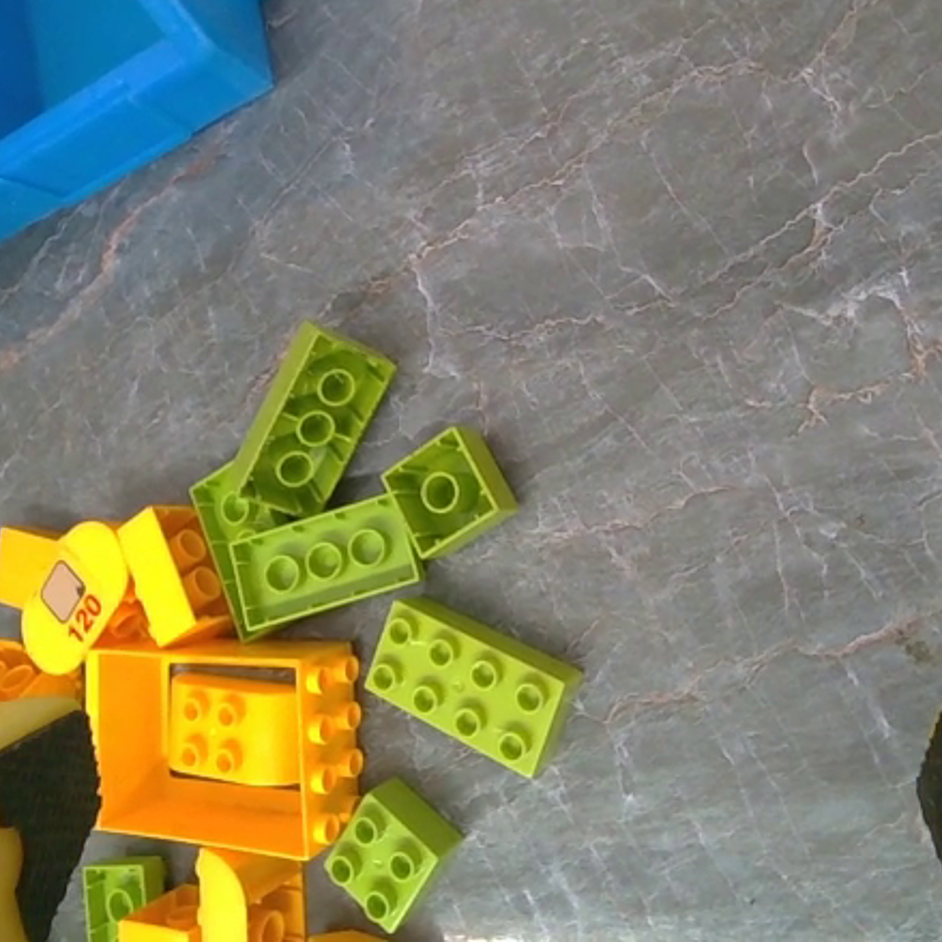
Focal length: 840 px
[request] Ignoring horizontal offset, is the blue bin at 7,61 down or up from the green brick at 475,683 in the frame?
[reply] Up
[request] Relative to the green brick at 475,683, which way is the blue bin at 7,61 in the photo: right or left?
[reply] Left
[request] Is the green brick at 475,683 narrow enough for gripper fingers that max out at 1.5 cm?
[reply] No
